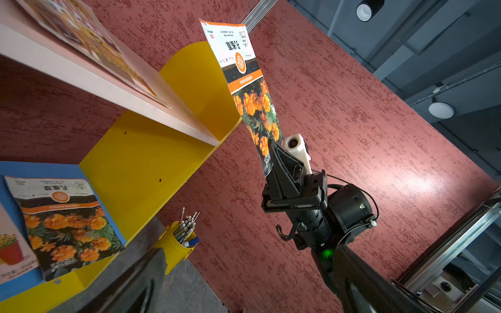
Sideways and up-down adjustment to point the claw at the pink board at <108, 90> (inches)? Return JSON. Count right and up as positive. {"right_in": -3.8, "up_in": 2.8}
For the blue board at <40, 167>, what's the left/right correction for the gripper (inches)? Return JSON. Count right as positive. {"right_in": -14.8}
How far must the end effector move forward until its tips are level with the pink board at <108, 90> (inches)? Return JSON. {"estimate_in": 2.6}
Is the gripper going to be short of the blue board at <40, 167> even after moving 15 in in the direction it points? Return JSON. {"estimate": false}
